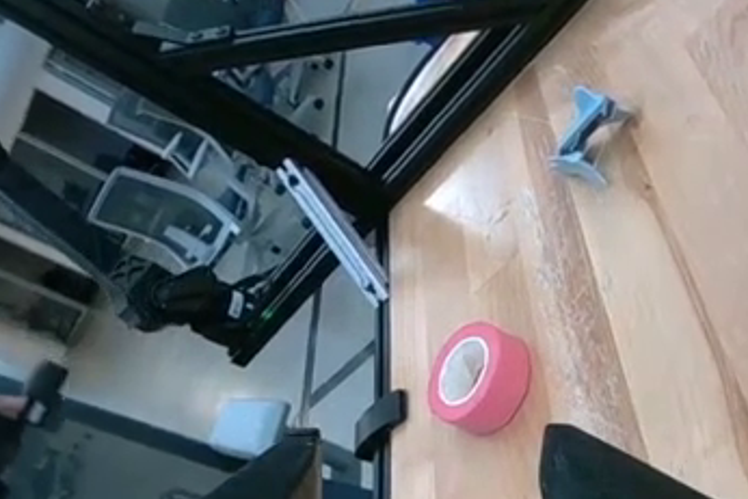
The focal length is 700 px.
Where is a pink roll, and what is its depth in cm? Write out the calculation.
Location: (481, 374)
Opposite edges: (456, 427), (502, 334)
Size in pixels = sqrt((502 - 456)**2 + (427 - 334)**2) = 104 px
Physical size ~ 5.8 cm
Depth = focal length * physical size / size in pixels = 700 * 5.8 / 104 = 39.0 cm
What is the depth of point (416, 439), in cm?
46.3
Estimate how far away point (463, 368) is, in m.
0.412
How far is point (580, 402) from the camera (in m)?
0.351
